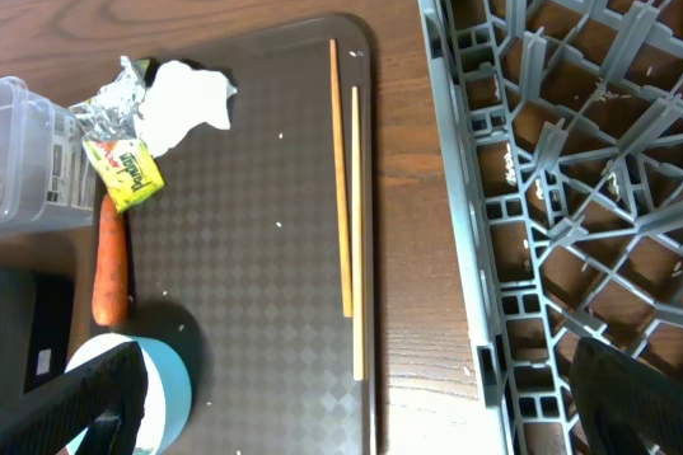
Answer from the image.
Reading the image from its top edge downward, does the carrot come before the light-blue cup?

yes

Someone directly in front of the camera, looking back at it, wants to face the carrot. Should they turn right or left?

right

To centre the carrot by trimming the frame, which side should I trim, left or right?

right

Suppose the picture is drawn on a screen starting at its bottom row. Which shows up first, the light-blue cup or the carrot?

the light-blue cup

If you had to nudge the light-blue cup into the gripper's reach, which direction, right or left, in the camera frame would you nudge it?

right

